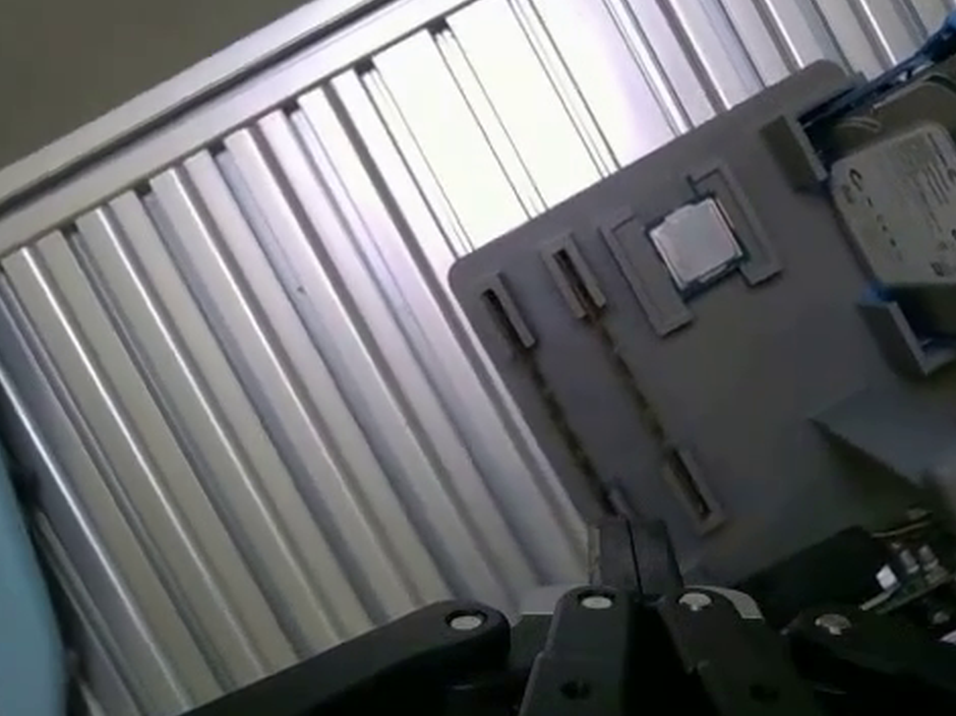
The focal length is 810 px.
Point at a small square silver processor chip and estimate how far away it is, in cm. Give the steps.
Position in the image: (694, 239)
Edge pixels: (680, 210), (713, 278)
Apparent size = √((713 - 680)² + (278 - 210)²) = 76 px
Actual size ≈ 3.4 cm
Depth = focal length · actual size / apparent size = 810 · 3.4 / 76 = 36.2 cm
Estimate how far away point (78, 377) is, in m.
0.377
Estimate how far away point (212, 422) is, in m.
0.378
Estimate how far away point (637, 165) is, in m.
0.369
